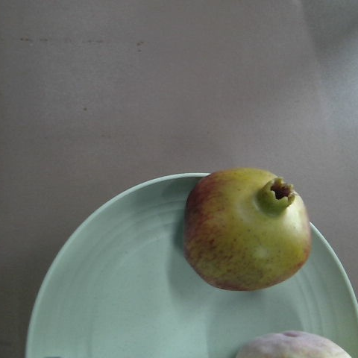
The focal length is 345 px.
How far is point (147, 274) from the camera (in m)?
0.240
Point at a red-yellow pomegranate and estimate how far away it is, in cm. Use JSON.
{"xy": [245, 227], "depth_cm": 19.7}
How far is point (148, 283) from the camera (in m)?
0.239
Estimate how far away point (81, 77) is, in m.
0.274
